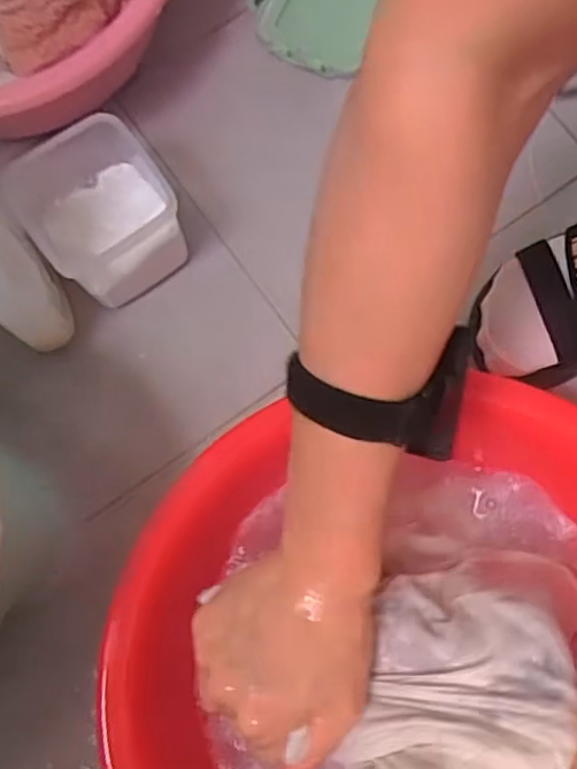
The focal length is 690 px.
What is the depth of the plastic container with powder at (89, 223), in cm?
54.1
